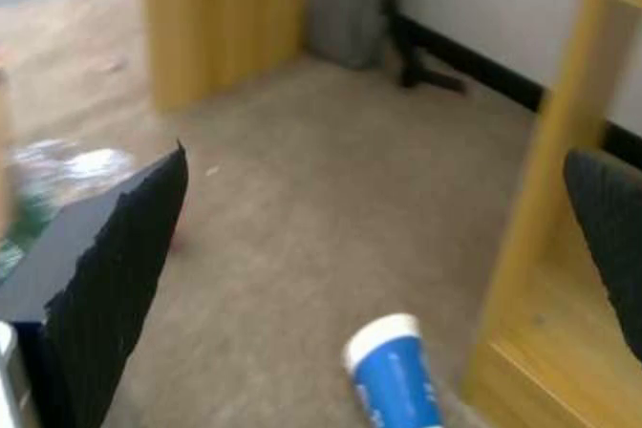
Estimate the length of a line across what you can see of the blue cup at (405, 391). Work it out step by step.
True span ≈ 8.1 cm
Opposite edges: (361, 403), (432, 385)
Span in the image = sqrt((432 - 361)^2 + (403 - 385)^2) = 73 px
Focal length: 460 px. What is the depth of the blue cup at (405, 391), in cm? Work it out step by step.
Distance from the camera = focal length * true span / span in the image = 460 * 8.1 / 73 = 51.0 cm
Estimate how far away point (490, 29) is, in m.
1.065
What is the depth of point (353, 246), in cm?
73.0
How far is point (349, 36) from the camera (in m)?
1.069
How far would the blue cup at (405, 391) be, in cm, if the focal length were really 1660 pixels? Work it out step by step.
Distance from the camera = focal length * true span / span in the image = 1660 * 8.1 / 73 = 184.2 cm
